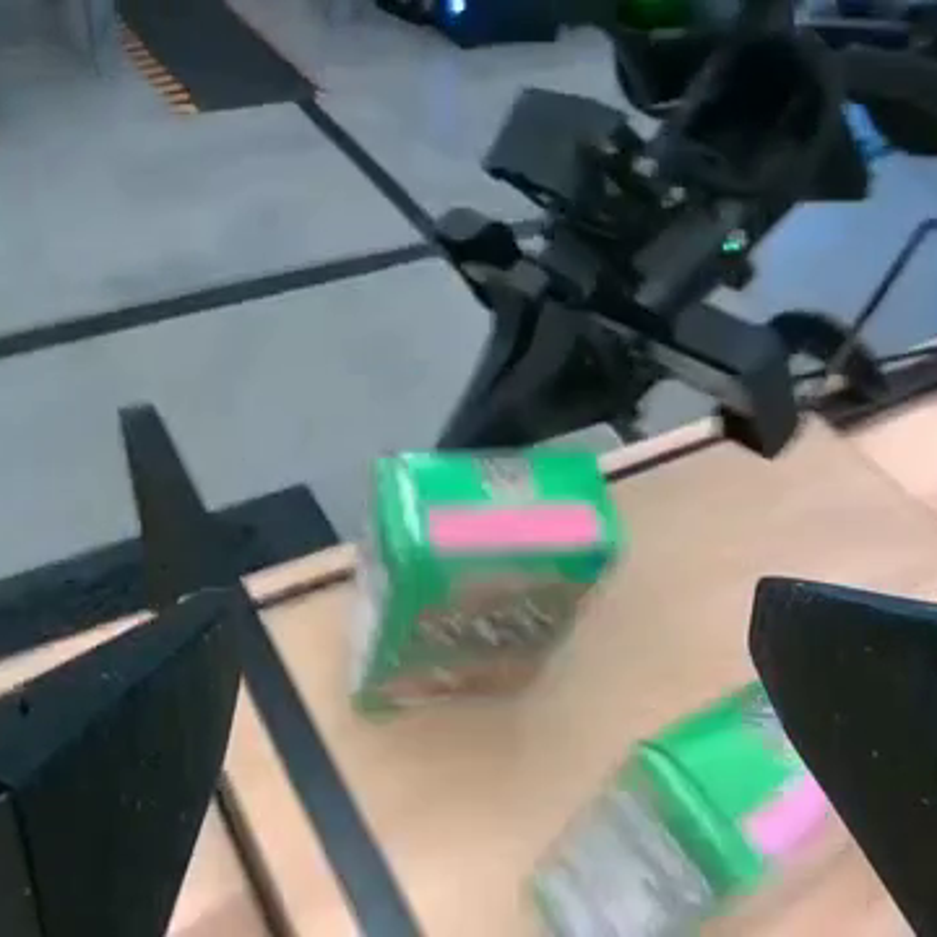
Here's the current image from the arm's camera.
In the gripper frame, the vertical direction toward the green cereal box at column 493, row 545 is down.
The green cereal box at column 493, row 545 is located 17.1 cm from the end effector's fingertips.
